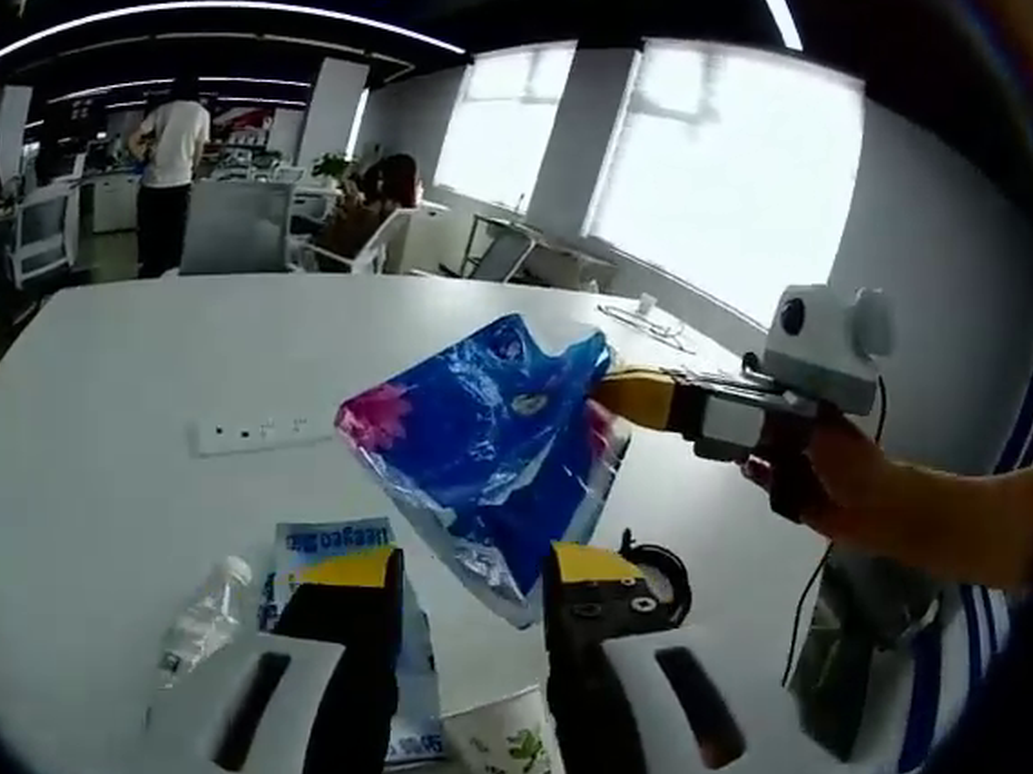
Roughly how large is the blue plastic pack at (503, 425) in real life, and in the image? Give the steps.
Real span ≈ 10.5 cm
Opposite edges: (445, 351), (590, 535)
Span in pixels = √((590 − 445)² + (535 − 351)²) = 234 px
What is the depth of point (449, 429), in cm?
15.0
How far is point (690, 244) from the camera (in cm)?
206.7
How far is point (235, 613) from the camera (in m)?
0.184
